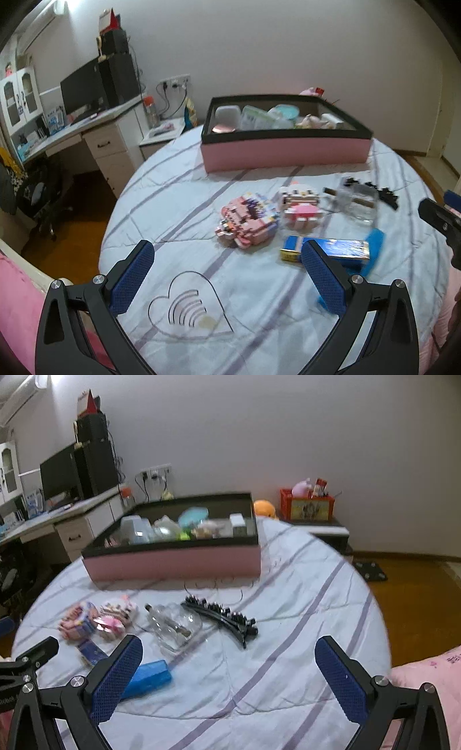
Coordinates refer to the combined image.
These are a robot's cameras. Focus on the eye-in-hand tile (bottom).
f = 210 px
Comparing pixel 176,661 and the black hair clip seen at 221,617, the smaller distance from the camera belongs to pixel 176,661.
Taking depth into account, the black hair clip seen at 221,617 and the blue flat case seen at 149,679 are nine centimetres apart.
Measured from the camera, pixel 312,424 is one hundred six centimetres away.
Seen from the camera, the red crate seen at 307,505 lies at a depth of one hundred sixteen centimetres.
